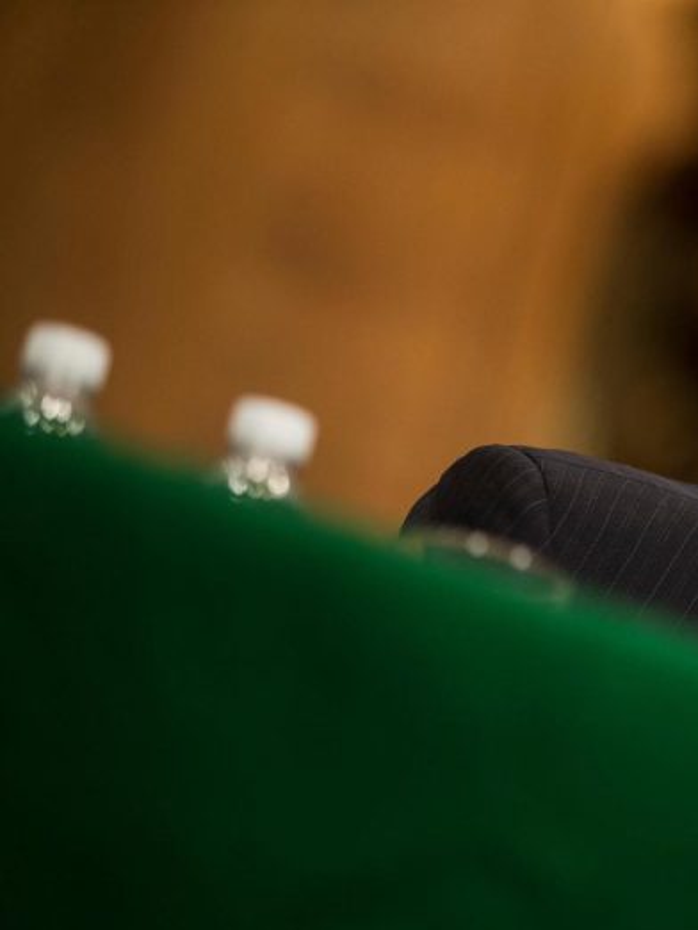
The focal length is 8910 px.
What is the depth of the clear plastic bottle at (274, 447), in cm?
306.0
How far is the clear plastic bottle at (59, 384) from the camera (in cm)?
306.3
